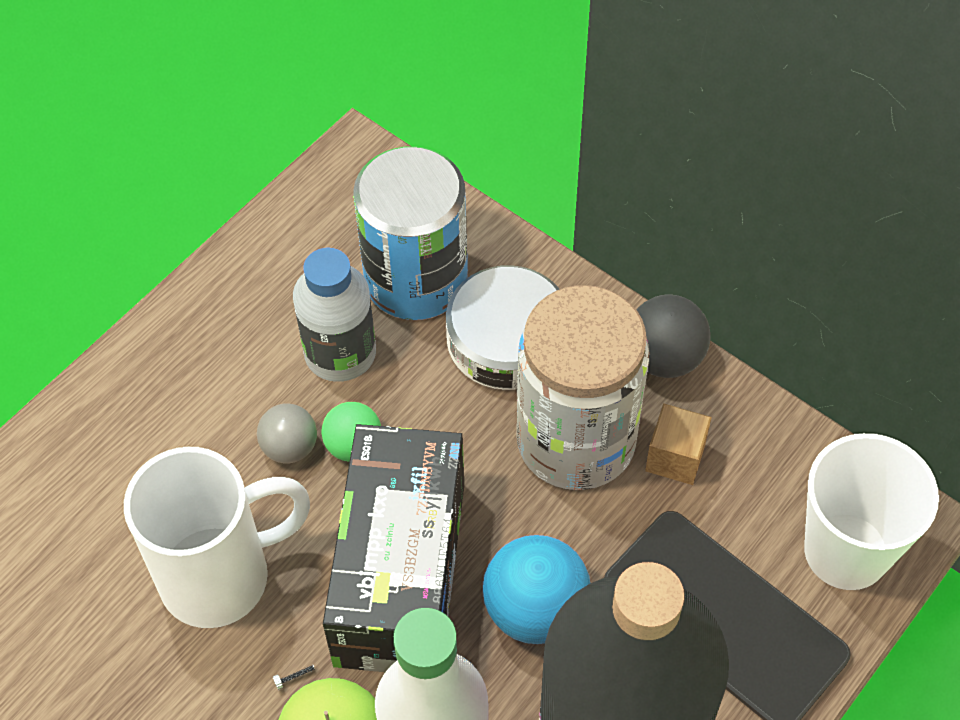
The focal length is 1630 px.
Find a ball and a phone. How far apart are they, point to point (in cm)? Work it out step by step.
Ball: at (344, 427), depth ≈ 106.3 cm
Phone: at (750, 620), depth ≈ 102.3 cm
Gap in the image plane ≈ 28.4 cm
Depth gap = 106.3 − 102.3 = 4.0 cm
Total distance = √(gap in the image plane² + depth gap²) = √(28.4² + 4.0²) = 28.7 cm
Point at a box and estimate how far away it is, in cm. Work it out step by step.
Pixel: (392, 540)
Opposite edges: (379, 671), (409, 429)
Size in pixels = √((409 − 379)² + (671 − 429)²) = 244 px
True size ≈ 15.1 cm
Distance = focal length × true size / size in pixels = 1630 × 15.1 / 244 = 100.9 cm
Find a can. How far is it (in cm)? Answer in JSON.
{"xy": [412, 231], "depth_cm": 105.8}
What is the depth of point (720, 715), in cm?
100.0
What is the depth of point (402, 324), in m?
1.149
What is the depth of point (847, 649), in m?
1.013
